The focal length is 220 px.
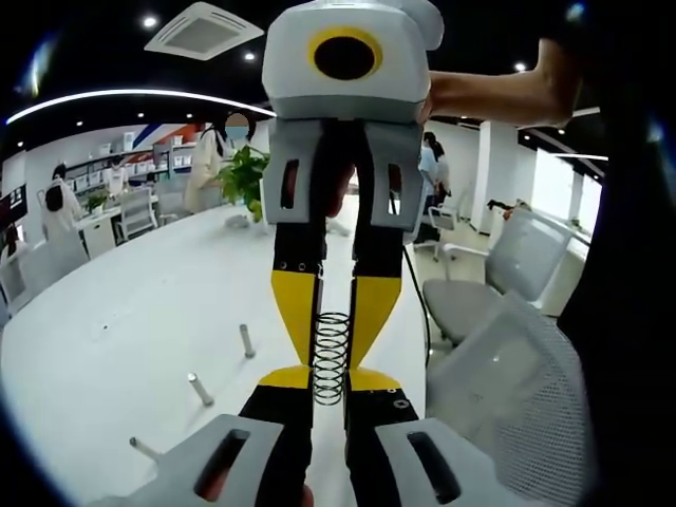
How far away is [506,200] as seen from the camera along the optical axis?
3.38 metres

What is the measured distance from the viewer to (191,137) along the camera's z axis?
431.2 cm

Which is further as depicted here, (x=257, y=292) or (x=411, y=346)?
(x=257, y=292)

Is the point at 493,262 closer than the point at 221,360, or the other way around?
the point at 221,360

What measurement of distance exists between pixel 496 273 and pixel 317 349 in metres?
1.23

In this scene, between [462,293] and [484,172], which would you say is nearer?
[462,293]

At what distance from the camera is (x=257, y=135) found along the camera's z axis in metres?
5.11

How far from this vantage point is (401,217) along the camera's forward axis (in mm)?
98

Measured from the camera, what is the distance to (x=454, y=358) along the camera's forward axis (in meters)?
0.24

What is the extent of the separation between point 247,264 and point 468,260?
118.06 inches

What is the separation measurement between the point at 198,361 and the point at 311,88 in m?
0.35

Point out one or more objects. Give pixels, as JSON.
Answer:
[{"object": "small steel spring", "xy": [331, 356]}]

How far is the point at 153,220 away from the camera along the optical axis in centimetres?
215.5

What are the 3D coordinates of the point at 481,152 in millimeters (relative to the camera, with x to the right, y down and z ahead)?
(3281, -2432, 3678)

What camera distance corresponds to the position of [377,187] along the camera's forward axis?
10.0cm

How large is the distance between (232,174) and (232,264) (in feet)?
1.10

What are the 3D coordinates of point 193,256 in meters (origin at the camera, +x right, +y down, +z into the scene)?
(-0.435, -0.021, 0.605)

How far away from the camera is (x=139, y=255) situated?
1.948ft
